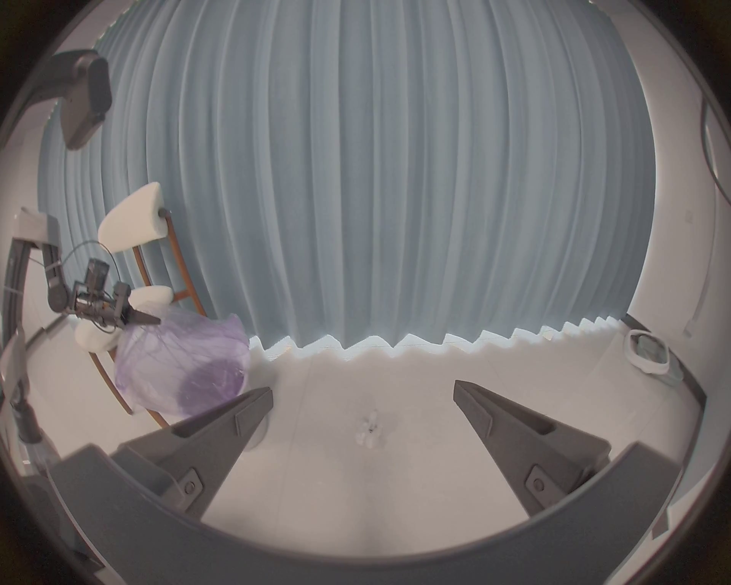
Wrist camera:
Q1. Which lies at the greater depth: pixel <412, 246> or pixel <333, 117>?
A1. Pixel <412, 246>.

Q2. Looking at this photo, what's the depth of pixel <466, 270>?
A2. About 722mm.

Q3. I'd like the distance from the camera to pixel <208, 144>.
A3. About 516mm.

